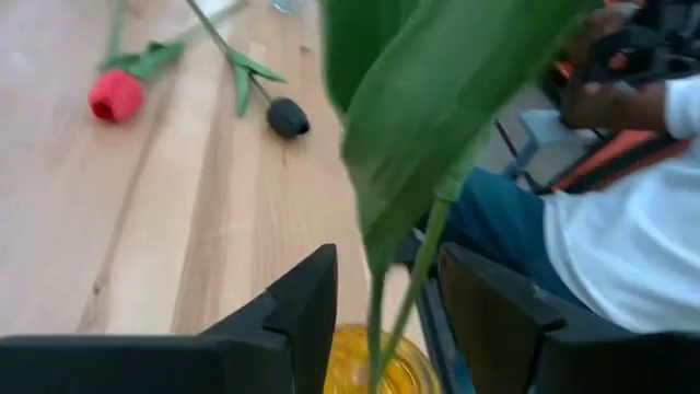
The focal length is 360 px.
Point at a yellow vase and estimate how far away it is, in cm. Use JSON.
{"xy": [409, 377], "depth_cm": 16.4}
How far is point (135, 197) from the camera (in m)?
0.262
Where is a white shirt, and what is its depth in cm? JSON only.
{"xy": [620, 230], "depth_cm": 66.7}
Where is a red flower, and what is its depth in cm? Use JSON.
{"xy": [117, 94], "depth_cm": 28.3}
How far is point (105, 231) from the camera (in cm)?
23.8
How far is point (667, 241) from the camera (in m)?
0.613
